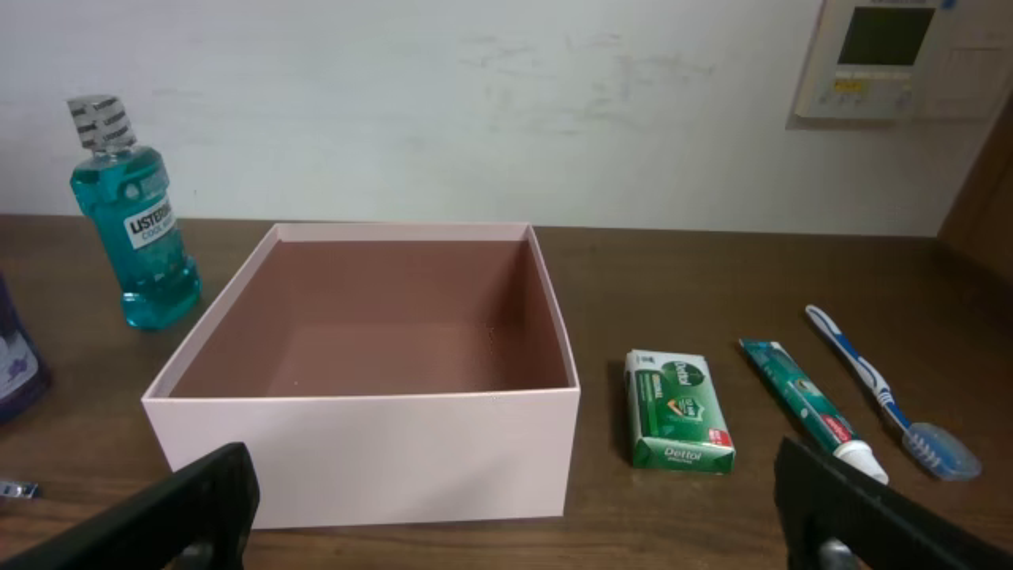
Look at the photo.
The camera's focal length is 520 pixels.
The container has a width of 8 inches.
The depth of the container is 10 inches.
